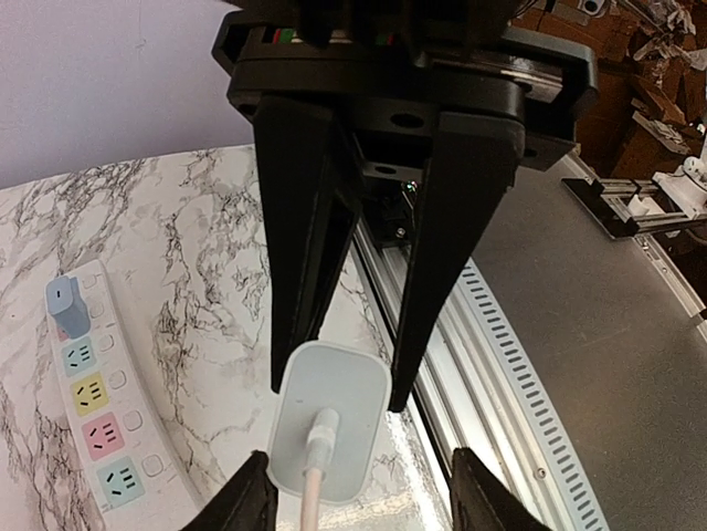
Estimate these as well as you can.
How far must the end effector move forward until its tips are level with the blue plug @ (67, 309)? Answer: 15.6 cm
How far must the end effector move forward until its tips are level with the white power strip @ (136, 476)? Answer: 7.2 cm
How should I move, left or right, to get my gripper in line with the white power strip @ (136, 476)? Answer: left
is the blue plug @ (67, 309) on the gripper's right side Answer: no
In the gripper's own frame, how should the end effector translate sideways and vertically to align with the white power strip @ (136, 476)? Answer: 17.0 cm to the left; 14.2 cm down
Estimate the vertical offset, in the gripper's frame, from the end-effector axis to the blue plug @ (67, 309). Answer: 4.8 cm down
